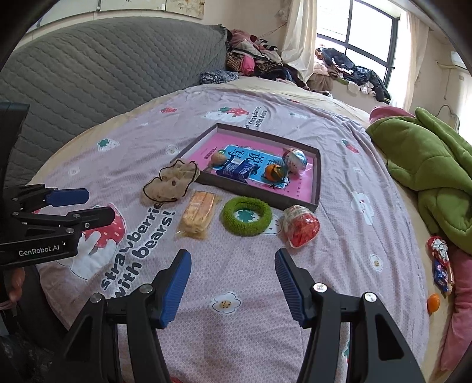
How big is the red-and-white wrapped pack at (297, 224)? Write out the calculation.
Physical span ~ 5.4 cm
Edges: (283, 233), (315, 215)
Span in pixels = sqrt((315 - 283)**2 + (233 - 215)**2) = 37 px
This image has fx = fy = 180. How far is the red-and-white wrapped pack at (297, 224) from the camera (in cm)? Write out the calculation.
Distance = focal length * physical span / span in pixels = 180 * 5.4 / 37 = 26.3 cm
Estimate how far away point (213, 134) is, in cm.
48.6
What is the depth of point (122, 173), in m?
0.347
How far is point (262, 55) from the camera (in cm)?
144.2
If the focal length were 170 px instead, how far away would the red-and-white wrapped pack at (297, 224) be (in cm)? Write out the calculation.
Distance = focal length * physical span / span in pixels = 170 * 5.4 / 37 = 24.8 cm
